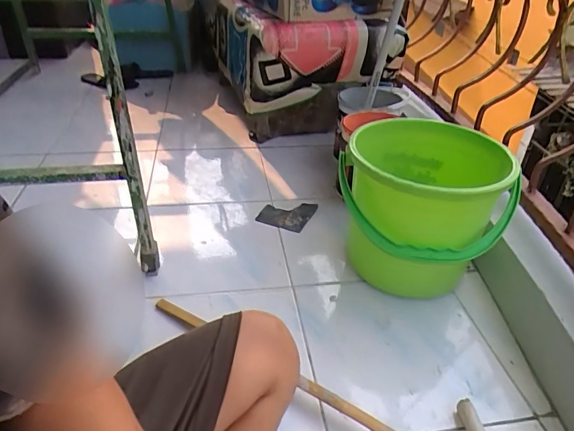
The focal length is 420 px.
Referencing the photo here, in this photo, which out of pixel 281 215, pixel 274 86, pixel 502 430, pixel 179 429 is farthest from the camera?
pixel 274 86

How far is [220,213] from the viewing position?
3.313ft

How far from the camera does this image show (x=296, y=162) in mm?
1297

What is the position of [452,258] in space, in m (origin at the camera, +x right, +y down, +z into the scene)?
(0.268, 0.069, 0.686)

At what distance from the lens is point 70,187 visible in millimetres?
1085

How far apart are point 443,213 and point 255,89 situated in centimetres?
82.7

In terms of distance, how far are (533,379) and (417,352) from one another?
0.178 meters

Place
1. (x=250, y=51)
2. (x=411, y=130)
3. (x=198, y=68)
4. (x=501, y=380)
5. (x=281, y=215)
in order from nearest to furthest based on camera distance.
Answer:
1. (x=501, y=380)
2. (x=411, y=130)
3. (x=281, y=215)
4. (x=250, y=51)
5. (x=198, y=68)

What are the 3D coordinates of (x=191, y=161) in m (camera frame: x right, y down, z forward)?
(-0.285, -0.161, 1.259)

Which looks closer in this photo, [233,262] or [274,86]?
[233,262]

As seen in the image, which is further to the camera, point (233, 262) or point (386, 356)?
point (233, 262)

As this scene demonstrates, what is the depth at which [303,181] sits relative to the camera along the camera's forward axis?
1.296 meters

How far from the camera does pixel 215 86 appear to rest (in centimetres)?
186.2

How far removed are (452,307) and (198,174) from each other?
729 mm

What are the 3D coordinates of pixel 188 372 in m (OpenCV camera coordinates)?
(-0.111, 0.178, 0.480)

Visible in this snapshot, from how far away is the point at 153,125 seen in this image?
1524mm

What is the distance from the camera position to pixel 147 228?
808 mm

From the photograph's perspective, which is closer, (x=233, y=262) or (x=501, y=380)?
(x=501, y=380)

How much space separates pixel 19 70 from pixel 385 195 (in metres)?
2.153

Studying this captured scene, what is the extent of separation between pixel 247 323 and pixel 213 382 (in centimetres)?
7.6

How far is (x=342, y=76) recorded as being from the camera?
1514 mm

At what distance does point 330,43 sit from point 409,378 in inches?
45.61

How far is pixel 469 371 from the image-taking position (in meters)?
0.663
